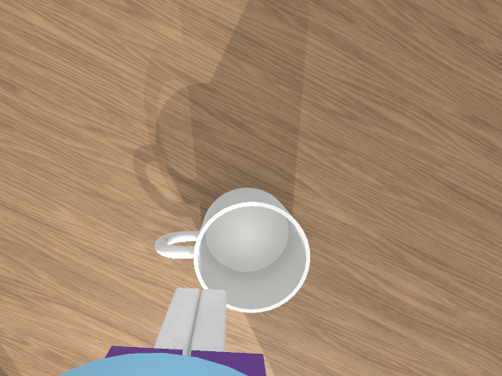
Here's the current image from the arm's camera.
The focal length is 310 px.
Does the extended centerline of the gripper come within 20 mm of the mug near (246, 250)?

nope

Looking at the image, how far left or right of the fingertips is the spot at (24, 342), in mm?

My estimate is 209 mm to the left.

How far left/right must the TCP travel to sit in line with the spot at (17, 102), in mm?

That's 188 mm to the left.

